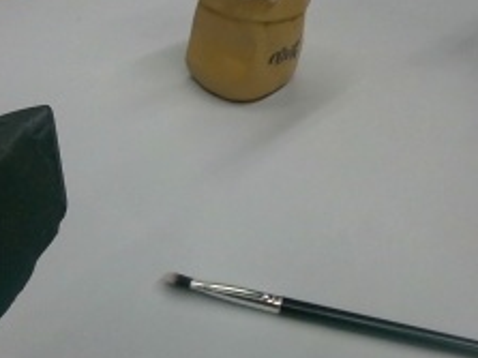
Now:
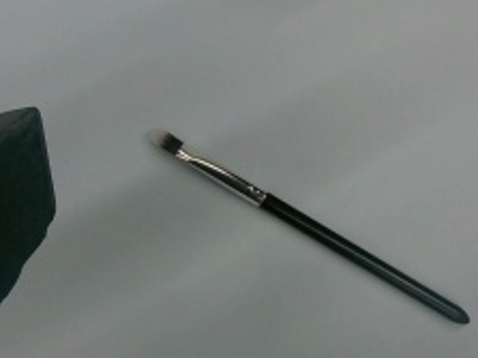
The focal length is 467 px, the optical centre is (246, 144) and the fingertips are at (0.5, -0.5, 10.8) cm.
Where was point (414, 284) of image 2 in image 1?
[453, 338]
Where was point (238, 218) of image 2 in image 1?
[265, 329]
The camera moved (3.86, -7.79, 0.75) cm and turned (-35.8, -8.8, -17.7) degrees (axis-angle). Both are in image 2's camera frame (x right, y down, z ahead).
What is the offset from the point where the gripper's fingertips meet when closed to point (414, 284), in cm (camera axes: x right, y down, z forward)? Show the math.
In image 1: (453, 338)
Lens distortion: small
Corrected for the turn = (453, 338) rotated by (35.8, 8.8, 17.7) degrees = (497, 105)
Parallax in y = 105 - 284 = -179 px
Pixels from centre = 105 - 144 = -39 px
Depth = (focal length · move down - pixels from centre · move ahead) / parallax = (467 · (-7.79) - (-39) · 0.75) / (-179) = (-3637.93 - (-29.25)) / (-179) = -3608.68 / (-179) = 20.2 cm
Right of the camera = (x - centre x) · depth / focal length = (414 - 246) · 20.2 / 467 = 7.3 cm
Down from the camera = (y - centre y) · depth / focal length = (284 - 144) · 20.2 / 467 = 6.1 cm
Offset = (right, down, depth) - fingertips = (7.3, 6.1, 20.2) - (0.5, -0.5, 10.8) = (6.8, 6.6, 9.4) cm
If I closed now, would that point be between the fingertips? no
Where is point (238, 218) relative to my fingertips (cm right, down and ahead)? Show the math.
In image 1: (265, 329)
Lens distortion: small
Corrected for the turn = (265, 329) rotated by (35.8, 8.8, 17.7) degrees = (326, 39)
Parallax in y = 39 - 218 = -179 px
Pixels from centre = 39 - 144 = -105 px
Depth = (focal length · move down - pixels from centre · move ahead) / parallax = (467 · (-7.79) - (-105) · 0.75) / (-179) = (-3637.93 - (-78.75)) / (-179) = -3559.18 / (-179) = 19.9 cm
Right of the camera = (x - centre x) · depth / focal length = (238 - 246) · 19.9 / 467 = -0.3 cm
Down from the camera = (y - centre y) · depth / focal length = (218 - 144) · 19.9 / 467 = 3.2 cm
Offset = (right, down, depth) - fingertips = (-0.3, 3.2, 19.9) - (0.5, -0.5, 10.8) = (-0.8, 3.7, 9.1) cm
If I closed now, would that point be between the fingertips? no
